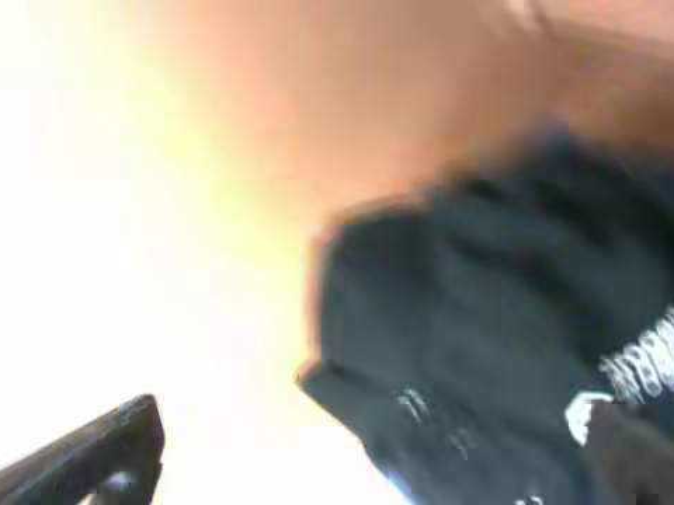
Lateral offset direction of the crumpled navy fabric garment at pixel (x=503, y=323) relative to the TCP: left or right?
Right.
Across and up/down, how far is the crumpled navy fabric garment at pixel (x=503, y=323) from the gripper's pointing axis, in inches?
It's 2.3 inches to the right and 2.3 inches down in the gripper's frame.
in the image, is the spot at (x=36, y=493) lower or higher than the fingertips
The spot at (x=36, y=493) is lower in the image.
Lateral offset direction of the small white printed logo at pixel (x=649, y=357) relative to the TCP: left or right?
Right.
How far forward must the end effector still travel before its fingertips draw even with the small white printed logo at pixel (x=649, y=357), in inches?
Roughly 3.8 inches ahead of the tips.
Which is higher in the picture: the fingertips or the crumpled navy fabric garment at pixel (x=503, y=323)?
The crumpled navy fabric garment at pixel (x=503, y=323) is higher in the picture.
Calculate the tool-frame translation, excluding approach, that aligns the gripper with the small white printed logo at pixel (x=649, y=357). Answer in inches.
To line the gripper up with the small white printed logo at pixel (x=649, y=357) in its own frame, it should move 4.7 inches to the right and 2.3 inches down.
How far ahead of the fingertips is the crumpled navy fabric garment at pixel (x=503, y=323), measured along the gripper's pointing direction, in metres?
I'd say 0.124 metres.
